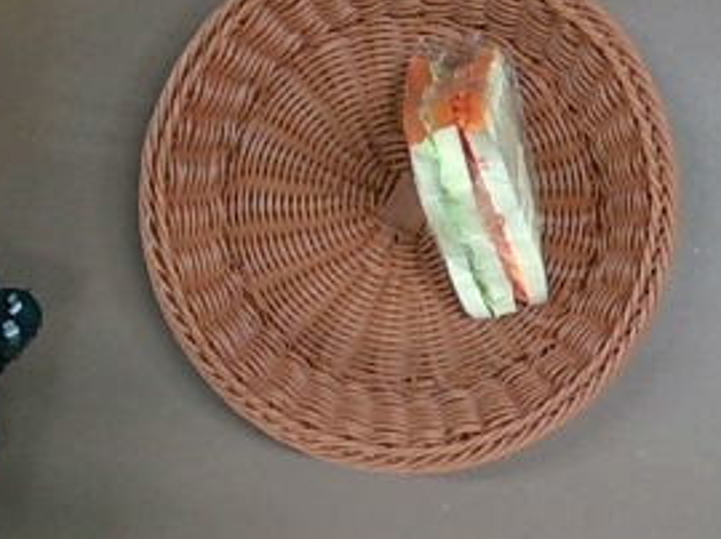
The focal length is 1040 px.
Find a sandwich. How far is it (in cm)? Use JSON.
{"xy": [471, 182], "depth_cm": 50.1}
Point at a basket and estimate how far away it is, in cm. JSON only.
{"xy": [255, 249], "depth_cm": 60.2}
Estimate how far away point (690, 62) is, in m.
0.601
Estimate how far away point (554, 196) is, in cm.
59.7
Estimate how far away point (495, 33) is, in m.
0.580
